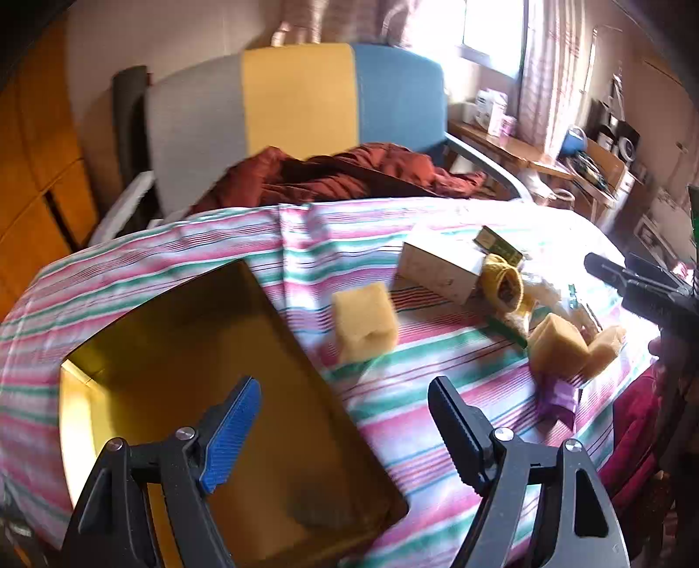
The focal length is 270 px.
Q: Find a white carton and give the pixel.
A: (441, 267)
